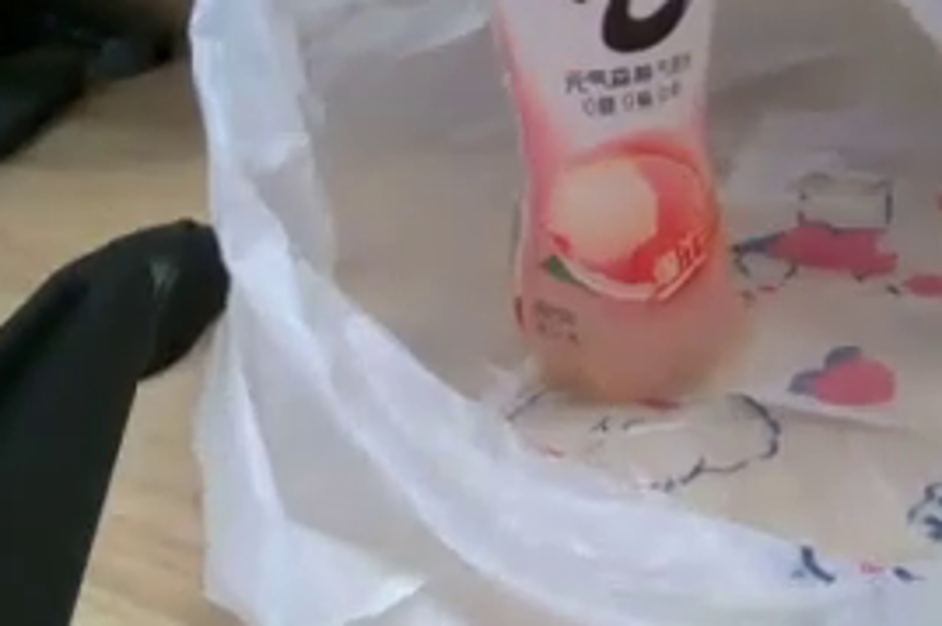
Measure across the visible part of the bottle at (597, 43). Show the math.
Real size: about 5.4 cm
Opposite edges: (498, 50), (708, 37)
Size in the image = sqrt((708 - 498)^2 + (50 - 37)^2) = 210 px
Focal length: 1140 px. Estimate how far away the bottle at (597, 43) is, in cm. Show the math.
Distance from the camera = focal length * real size / size in the image = 1140 * 5.4 / 210 = 29.3 cm
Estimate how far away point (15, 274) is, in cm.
46.1
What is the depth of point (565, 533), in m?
0.259
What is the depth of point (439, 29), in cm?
39.9
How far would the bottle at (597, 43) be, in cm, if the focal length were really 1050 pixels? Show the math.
Distance from the camera = focal length * real size / size in the image = 1050 * 5.4 / 210 = 27.0 cm
